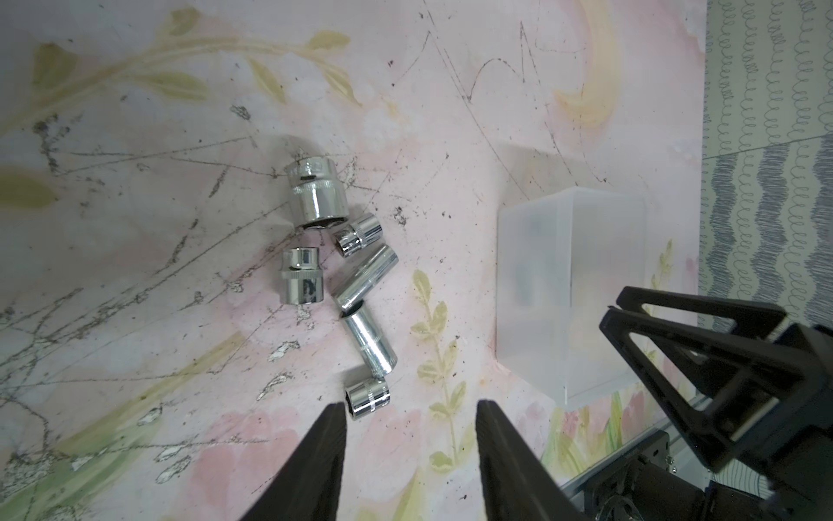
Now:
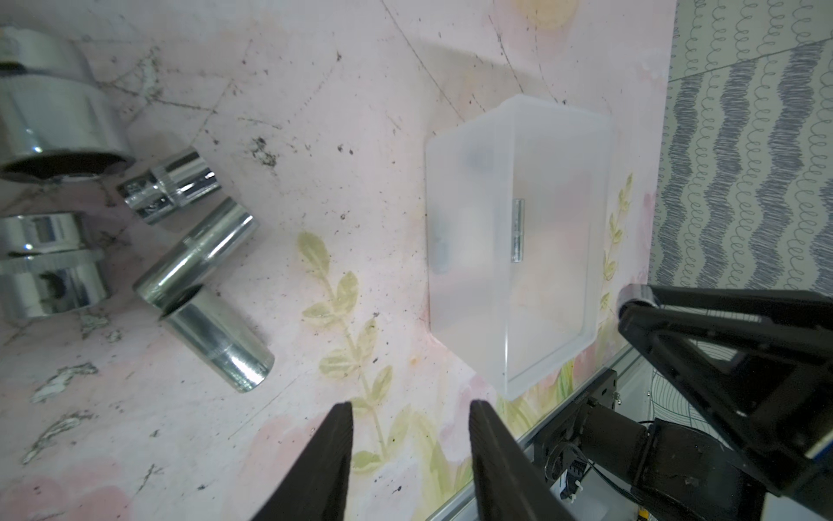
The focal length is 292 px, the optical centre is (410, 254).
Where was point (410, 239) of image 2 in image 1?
[484, 281]
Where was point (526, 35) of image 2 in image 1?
[572, 133]
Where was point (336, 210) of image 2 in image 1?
[437, 256]
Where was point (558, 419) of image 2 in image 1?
[607, 470]
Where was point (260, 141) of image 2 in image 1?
[399, 209]
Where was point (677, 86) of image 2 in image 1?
[712, 163]
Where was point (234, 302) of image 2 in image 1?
[373, 314]
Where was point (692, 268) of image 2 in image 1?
hidden
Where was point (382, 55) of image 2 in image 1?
[473, 153]
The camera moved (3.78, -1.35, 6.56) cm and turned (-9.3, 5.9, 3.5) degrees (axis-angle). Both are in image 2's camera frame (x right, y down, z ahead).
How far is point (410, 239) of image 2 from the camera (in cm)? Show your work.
In image 1: (484, 281)
Lens distortion: small
Without the rotation = (484, 281) rotated by (9.3, -5.9, -3.5) degrees = (453, 230)
Disparity in x = 453 - 410 = 43 px
Pixels from centre = 453 - 410 = 43 px
Depth = (focal length × move right - pixels from centre × move ahead) / disparity = (292 × 3.78 - 43 × 6.56) / 43 = (1103.76 - 282.08) / 43 = 821.68 / 43 = 19.1 cm
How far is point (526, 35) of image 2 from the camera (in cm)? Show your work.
In image 1: (572, 133)
Lens distortion: small, but non-square pixels can throw off triangulation
Estimated depth ≈ 23.8 cm
